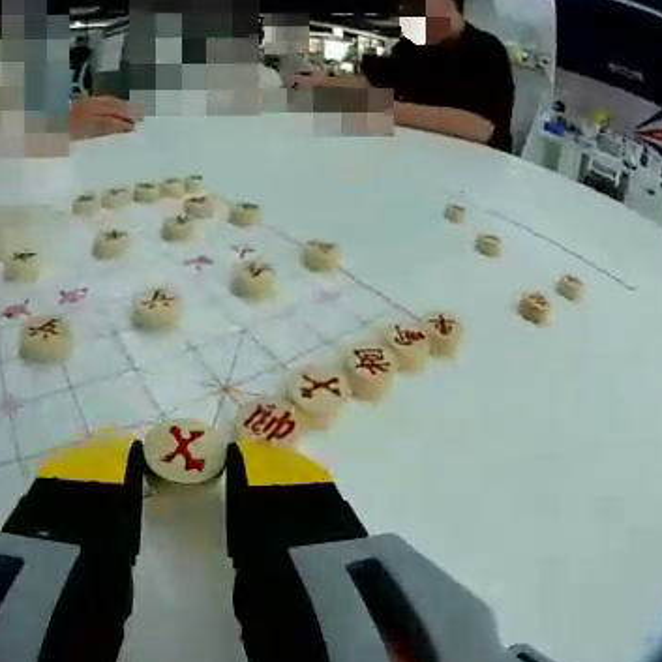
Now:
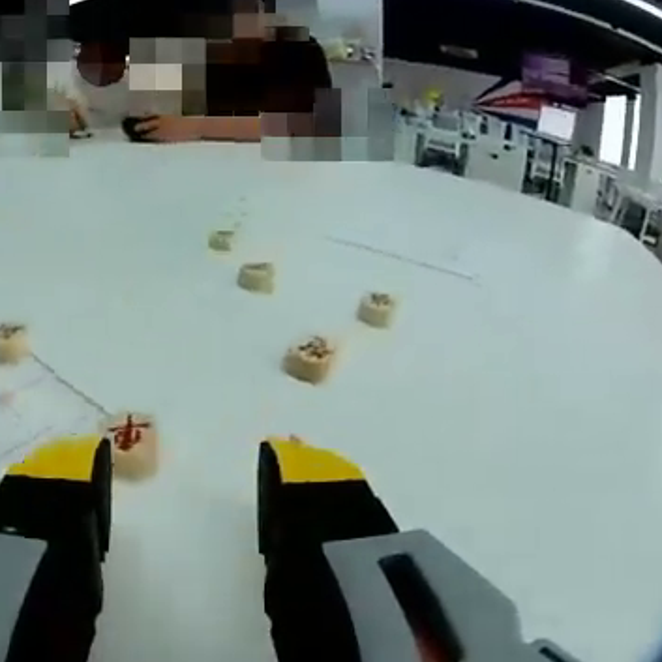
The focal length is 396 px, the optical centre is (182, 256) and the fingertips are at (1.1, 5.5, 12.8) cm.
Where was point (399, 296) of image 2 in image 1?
[585, 282]
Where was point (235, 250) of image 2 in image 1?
[465, 223]
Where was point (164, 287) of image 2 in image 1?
[422, 240]
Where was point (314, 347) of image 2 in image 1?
[538, 298]
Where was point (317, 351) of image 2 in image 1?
[541, 301]
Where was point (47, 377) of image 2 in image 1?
[361, 286]
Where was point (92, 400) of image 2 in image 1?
[399, 306]
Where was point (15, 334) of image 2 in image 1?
[331, 250]
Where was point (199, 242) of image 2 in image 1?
[436, 212]
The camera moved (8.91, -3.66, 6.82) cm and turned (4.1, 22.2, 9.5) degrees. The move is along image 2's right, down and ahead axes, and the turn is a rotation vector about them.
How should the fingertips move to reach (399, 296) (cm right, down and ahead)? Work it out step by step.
In image 1: (585, 282)
Lens distortion: too large to triangulate
Depth by eye ≈ 25.9 cm
Right of the camera ≈ 16.0 cm
Down from the camera ≈ 3.0 cm
From the fingertips = (right, down, depth) − fingertips = (16.0, 3.0, 25.9) − (1.1, 5.5, 12.8) = (14.9, -2.5, 13.1) cm
Between the fingers? no
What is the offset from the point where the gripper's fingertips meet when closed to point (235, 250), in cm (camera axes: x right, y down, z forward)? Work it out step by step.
In image 1: (465, 223)
Lens distortion: too large to triangulate
Depth by eye ≈ 33.8 cm
Right of the camera = (x − centre x) × depth ÷ focal length = (235 − 182) × 33.8 ÷ 396 = 4.5 cm
Down from the camera = (y − centre y) × depth ÷ focal length = (250 − 256) × 33.8 ÷ 396 = -0.5 cm
From the fingertips = (right, down, depth) − fingertips = (4.5, -0.5, 33.8) − (1.1, 5.5, 12.8) = (3.4, -6.0, 21.0) cm
Between the fingers? no
